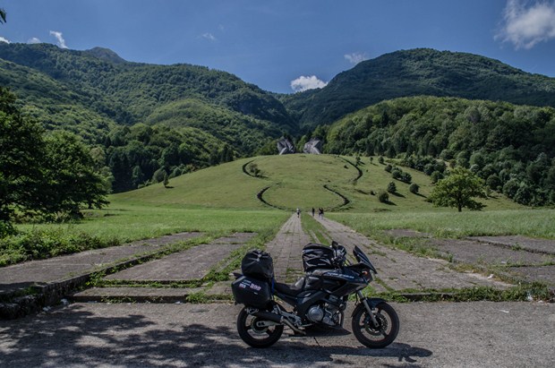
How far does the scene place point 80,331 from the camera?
19.1 feet

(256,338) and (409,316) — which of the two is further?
(409,316)

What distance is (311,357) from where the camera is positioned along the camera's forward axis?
478cm

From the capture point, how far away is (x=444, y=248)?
16.0 meters

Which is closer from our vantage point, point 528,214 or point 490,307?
point 490,307

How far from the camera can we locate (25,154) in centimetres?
1444

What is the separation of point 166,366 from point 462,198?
72.4 metres

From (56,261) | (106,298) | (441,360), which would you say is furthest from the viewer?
(56,261)

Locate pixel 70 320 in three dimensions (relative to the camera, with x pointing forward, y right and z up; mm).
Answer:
(6430, -3796, -2509)

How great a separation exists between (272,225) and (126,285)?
26.0 metres

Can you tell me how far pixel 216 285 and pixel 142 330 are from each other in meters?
3.14

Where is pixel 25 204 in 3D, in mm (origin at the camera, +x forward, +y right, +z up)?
(15977, -11469, -937)

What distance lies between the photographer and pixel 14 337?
5.56m

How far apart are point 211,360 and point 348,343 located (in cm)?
208

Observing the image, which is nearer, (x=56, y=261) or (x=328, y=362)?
(x=328, y=362)

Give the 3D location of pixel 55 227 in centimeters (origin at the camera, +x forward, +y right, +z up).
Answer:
(2094, -1327, -262)

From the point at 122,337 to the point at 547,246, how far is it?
57.1 ft

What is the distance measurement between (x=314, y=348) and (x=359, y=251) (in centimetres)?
159

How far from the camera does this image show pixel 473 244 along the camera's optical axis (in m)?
17.6

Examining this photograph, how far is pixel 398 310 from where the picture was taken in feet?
22.6

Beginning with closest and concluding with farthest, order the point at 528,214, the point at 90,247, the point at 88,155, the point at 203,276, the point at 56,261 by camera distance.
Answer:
the point at 203,276 → the point at 56,261 → the point at 90,247 → the point at 528,214 → the point at 88,155

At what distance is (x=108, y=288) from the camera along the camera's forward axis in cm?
852

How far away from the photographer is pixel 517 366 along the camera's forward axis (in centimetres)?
435
